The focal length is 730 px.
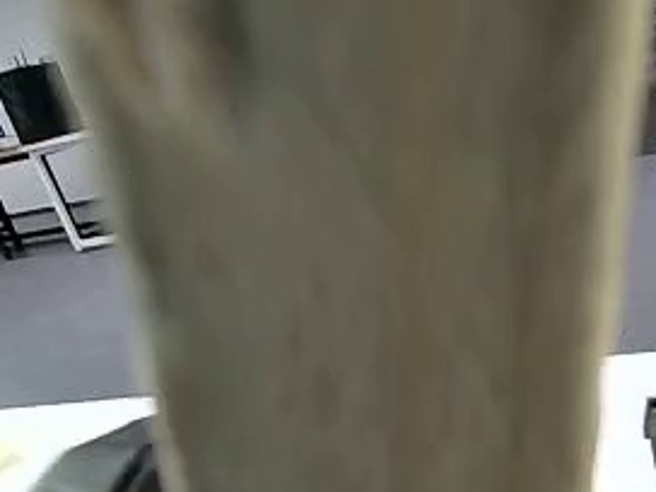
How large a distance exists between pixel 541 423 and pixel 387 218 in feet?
0.065

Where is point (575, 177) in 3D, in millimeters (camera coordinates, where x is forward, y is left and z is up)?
(51, -17, 5)

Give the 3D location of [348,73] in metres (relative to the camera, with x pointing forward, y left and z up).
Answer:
(0.051, -0.002, 0.011)

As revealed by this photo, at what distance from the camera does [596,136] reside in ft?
0.165

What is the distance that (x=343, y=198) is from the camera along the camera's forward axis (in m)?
0.053

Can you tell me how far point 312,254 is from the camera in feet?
0.177

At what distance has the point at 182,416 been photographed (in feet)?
0.186

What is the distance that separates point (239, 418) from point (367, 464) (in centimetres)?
1.0

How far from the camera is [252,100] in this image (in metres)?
0.053

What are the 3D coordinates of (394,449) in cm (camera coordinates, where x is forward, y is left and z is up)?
(5.5, -0.5, -1.6)

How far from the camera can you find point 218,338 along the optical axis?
0.182 feet

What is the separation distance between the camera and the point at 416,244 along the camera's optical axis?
0.174ft

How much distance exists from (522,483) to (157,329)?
0.030 m

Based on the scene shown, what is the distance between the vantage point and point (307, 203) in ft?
0.175

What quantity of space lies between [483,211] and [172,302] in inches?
0.92

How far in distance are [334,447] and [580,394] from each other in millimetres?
20

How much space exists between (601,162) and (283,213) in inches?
0.89

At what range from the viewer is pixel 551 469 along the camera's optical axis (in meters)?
0.054
